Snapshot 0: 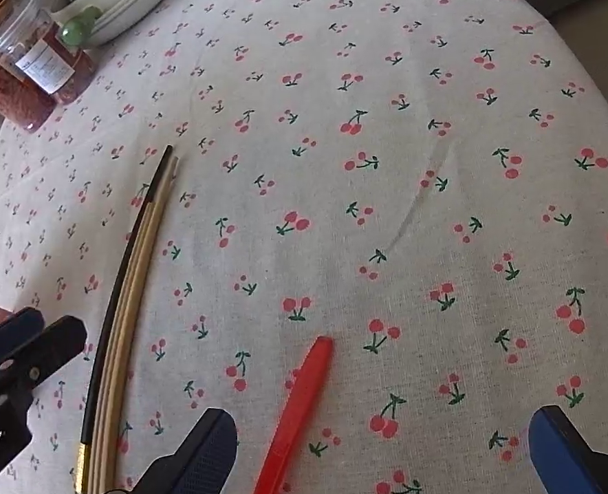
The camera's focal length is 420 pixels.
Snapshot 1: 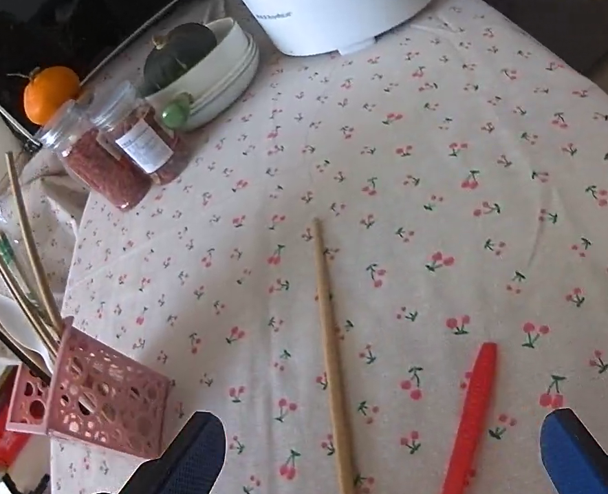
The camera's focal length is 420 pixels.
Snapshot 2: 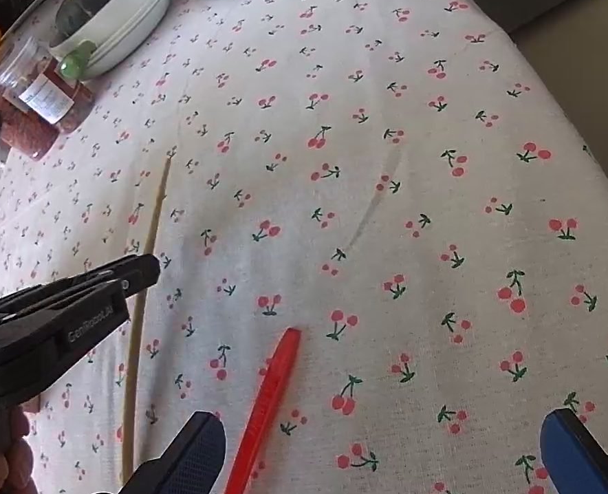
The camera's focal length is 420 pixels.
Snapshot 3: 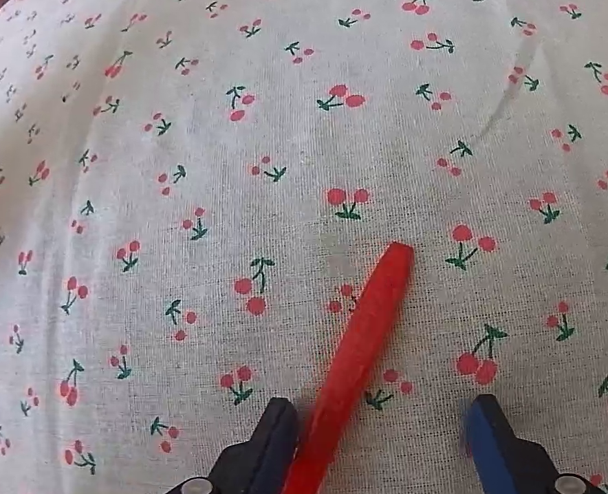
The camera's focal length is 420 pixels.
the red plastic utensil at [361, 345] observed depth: 4.8 in
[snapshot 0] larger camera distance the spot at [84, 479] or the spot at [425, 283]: the spot at [84, 479]
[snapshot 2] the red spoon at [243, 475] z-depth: 7.1 in
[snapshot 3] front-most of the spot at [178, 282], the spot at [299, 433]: the spot at [299, 433]
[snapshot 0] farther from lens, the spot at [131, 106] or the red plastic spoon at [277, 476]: the spot at [131, 106]
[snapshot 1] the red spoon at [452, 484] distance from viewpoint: 6.5 in
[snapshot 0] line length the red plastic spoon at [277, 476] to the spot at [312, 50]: 9.9 in
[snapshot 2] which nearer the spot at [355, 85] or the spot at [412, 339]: the spot at [412, 339]
